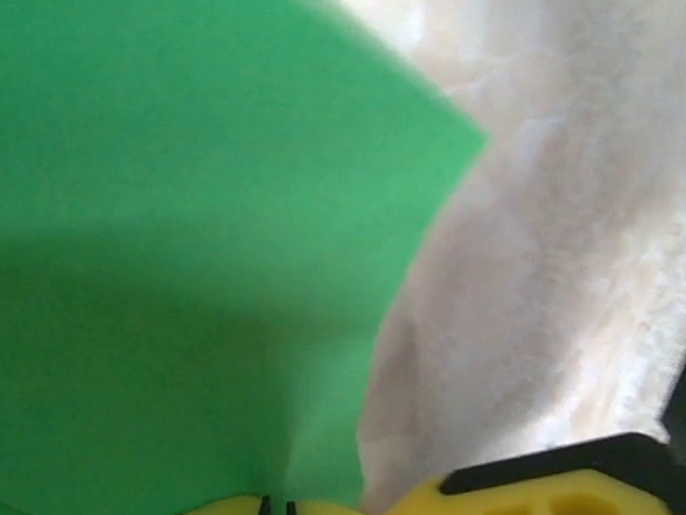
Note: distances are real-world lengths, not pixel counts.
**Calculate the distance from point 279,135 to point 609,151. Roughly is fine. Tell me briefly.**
It comes to 12cm.

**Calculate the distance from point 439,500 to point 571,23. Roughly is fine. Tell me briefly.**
It comes to 10cm.

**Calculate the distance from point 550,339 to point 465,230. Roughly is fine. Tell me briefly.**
It comes to 6cm.

